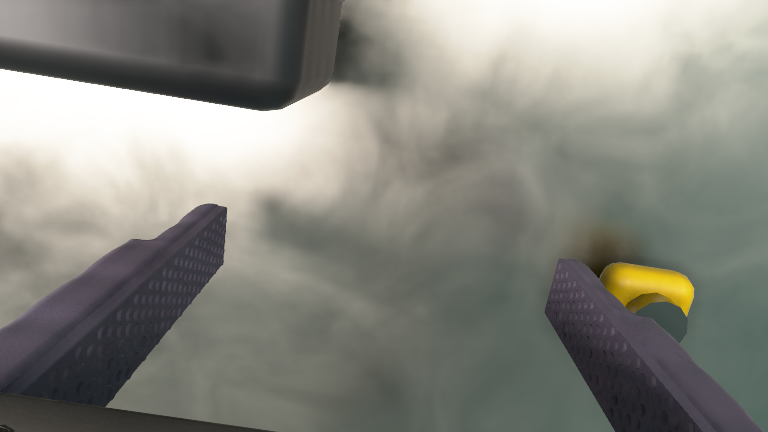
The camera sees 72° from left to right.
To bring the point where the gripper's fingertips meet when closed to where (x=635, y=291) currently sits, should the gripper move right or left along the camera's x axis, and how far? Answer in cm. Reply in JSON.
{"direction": "right", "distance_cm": 10.0}

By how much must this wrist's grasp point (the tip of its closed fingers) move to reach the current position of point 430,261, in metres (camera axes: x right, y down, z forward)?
(0.020, 0.004, 0.040)

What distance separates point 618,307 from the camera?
16.5 cm

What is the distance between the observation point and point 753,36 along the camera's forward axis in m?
0.217

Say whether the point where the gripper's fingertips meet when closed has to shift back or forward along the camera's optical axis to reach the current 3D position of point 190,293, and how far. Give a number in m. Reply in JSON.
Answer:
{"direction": "back", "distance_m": 0.034}

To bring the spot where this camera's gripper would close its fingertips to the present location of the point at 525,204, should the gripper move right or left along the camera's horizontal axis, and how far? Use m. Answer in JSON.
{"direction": "right", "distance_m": 0.062}

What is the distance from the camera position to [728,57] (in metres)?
0.219

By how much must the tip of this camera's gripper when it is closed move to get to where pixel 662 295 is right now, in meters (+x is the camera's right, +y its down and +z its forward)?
(0.111, 0.015, 0.007)

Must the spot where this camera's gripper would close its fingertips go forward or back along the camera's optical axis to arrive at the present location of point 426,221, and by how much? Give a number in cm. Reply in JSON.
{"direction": "forward", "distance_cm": 3.5}

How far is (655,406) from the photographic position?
12.8 centimetres

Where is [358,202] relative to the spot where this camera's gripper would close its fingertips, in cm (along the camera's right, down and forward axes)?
(-1.4, -2.4, 3.3)

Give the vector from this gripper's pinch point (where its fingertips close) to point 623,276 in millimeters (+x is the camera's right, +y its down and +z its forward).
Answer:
(96, 7, 9)

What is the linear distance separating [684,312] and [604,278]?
34 mm

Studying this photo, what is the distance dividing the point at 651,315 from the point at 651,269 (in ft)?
0.069

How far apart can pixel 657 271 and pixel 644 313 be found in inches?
0.85

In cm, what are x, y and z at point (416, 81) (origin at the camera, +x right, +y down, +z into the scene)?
(1.4, -5.7, 22.4)

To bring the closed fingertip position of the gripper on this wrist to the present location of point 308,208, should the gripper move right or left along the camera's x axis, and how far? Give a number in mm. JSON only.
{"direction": "left", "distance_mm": 37}

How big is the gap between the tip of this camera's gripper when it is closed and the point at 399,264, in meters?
0.042

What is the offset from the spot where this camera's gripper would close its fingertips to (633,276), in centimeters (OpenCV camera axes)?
(10.0, 0.7, 0.8)

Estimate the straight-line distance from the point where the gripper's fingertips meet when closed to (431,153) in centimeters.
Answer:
5.5
